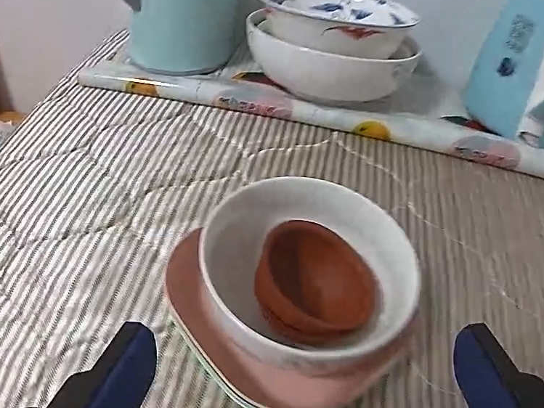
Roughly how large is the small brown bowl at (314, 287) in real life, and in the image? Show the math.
Real span ~ 7.1 cm
Edge pixels: (280, 224), (340, 337)
Span in pixels = sqrt((340 - 280)**2 + (337 - 224)**2) = 128 px
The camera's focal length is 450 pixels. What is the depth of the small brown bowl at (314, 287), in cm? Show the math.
Distance from the camera = focal length * real span / span in pixels = 450 * 7.1 / 128 = 25.0 cm
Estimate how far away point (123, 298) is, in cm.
28.6
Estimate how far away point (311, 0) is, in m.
0.518
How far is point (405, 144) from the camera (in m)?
0.451
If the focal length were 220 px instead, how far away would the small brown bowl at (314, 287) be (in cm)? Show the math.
Distance from the camera = focal length * real span / span in pixels = 220 * 7.1 / 128 = 12.2 cm
